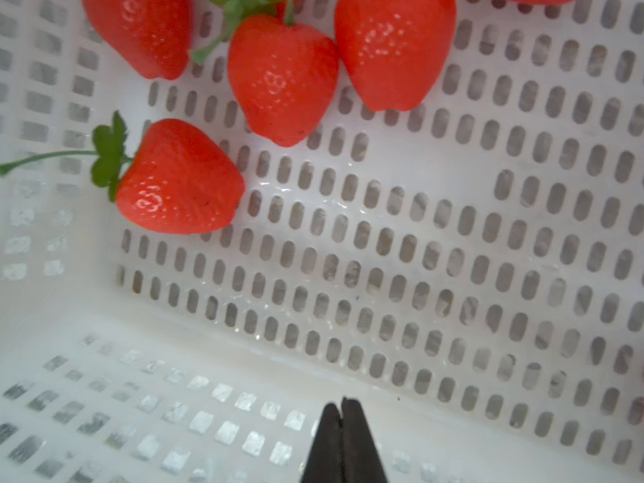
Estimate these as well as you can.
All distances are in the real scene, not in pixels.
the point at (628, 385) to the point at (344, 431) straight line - 5 in
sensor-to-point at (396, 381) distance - 6 in
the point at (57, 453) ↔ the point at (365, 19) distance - 7 in
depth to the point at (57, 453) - 6 in
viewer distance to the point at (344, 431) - 3 in
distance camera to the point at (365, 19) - 5 in
